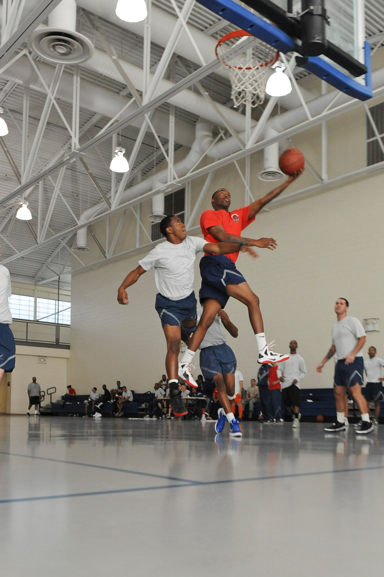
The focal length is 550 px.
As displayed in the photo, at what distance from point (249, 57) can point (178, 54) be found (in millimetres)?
6567

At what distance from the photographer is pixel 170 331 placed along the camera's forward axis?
5504 mm

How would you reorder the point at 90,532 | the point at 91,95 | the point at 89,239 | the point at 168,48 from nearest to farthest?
the point at 90,532
the point at 168,48
the point at 91,95
the point at 89,239

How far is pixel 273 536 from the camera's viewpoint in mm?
1290

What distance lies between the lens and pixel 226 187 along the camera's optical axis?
764 inches

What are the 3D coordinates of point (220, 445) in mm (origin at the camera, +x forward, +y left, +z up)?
(4070, -210, -1153)

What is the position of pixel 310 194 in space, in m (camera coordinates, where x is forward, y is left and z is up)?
(16.64, -3.56, 2.84)

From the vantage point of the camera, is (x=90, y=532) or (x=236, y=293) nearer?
(x=90, y=532)

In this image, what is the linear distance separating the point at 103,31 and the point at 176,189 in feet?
18.9

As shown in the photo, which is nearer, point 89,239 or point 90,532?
point 90,532

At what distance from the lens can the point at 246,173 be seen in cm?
1772

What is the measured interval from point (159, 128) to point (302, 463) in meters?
16.3

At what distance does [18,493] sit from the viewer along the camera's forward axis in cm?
178

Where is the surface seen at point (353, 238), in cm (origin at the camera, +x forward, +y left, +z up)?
(1523, -445, 139)

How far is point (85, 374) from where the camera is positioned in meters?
25.3

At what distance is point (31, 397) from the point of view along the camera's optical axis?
23.0m

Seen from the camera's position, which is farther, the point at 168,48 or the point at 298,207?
the point at 298,207

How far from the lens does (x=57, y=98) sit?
57.4 feet

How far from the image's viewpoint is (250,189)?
1830 cm

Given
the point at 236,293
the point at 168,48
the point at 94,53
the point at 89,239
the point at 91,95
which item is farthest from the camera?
the point at 89,239

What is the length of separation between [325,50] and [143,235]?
1877cm

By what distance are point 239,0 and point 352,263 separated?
1217cm

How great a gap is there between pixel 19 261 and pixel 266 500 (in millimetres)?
28810
